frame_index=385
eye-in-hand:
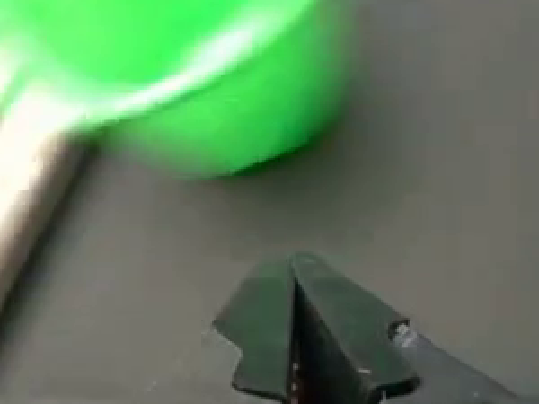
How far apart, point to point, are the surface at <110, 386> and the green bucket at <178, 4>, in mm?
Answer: 221 millimeters.
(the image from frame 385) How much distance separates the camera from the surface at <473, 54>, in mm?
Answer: 328 millimeters.
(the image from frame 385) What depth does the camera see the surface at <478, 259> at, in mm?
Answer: 289 millimeters.
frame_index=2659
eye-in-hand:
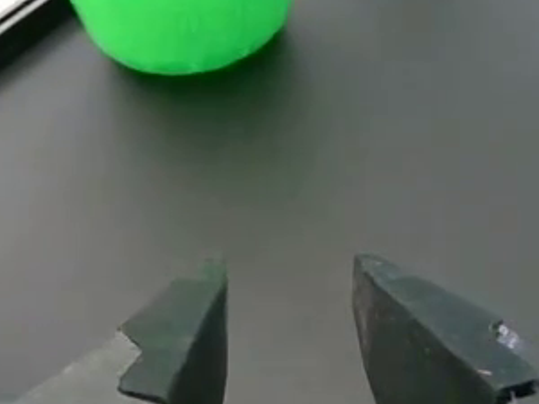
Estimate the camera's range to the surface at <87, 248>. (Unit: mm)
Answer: 243 millimeters.
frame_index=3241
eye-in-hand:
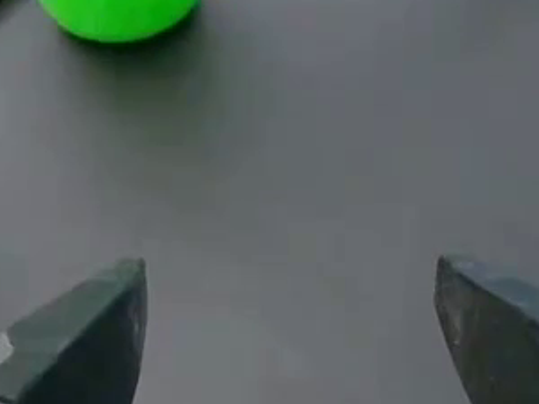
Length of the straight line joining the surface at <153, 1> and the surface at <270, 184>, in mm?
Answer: 140 millimeters.
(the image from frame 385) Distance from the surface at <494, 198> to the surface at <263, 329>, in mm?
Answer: 250 millimeters.
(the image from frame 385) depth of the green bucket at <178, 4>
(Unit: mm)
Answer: 327 millimeters.
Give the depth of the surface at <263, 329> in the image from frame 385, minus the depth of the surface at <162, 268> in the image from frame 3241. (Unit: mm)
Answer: -235 millimeters.
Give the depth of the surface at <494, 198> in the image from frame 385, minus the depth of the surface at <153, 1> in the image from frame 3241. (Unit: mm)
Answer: -65 millimeters.
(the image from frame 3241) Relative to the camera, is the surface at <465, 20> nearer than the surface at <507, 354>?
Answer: No.
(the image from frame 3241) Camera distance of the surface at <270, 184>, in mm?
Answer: 340 millimeters.
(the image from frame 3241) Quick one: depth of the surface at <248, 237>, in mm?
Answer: 321 millimeters.
